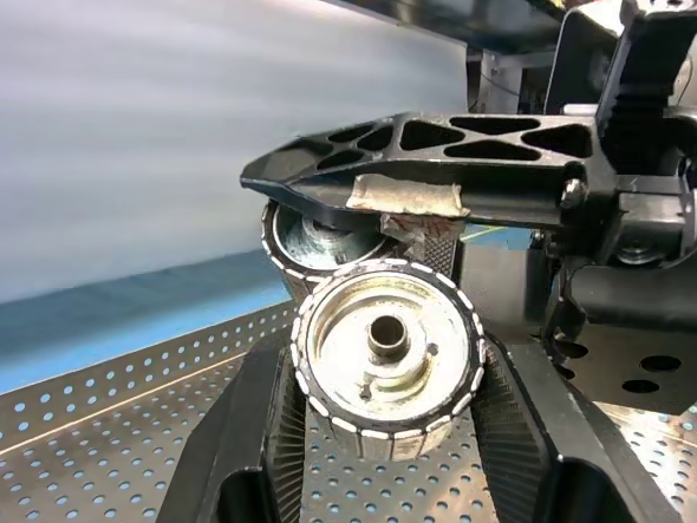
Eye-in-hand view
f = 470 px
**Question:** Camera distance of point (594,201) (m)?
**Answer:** 0.084

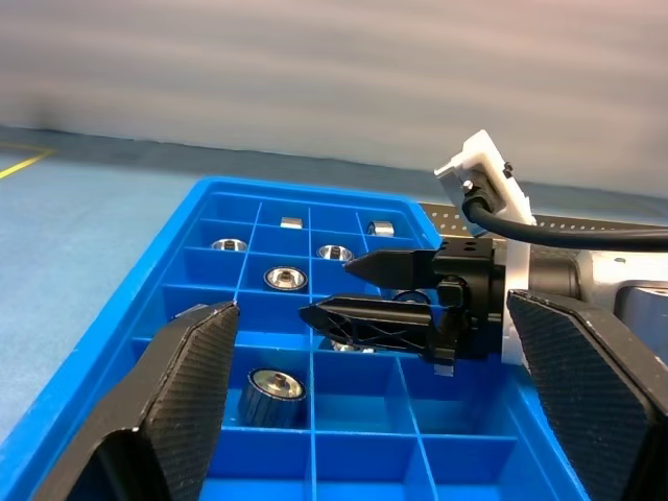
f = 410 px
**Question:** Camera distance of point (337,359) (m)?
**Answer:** 0.233

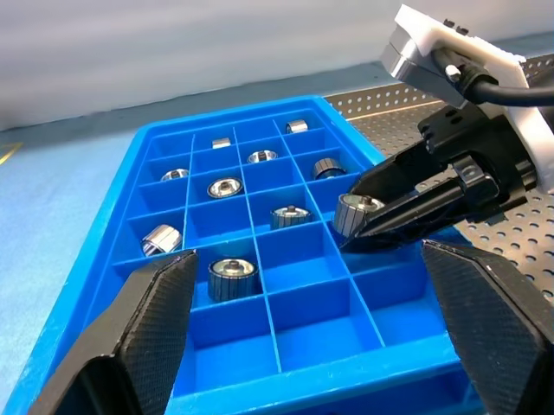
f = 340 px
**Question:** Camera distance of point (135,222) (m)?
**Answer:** 0.272

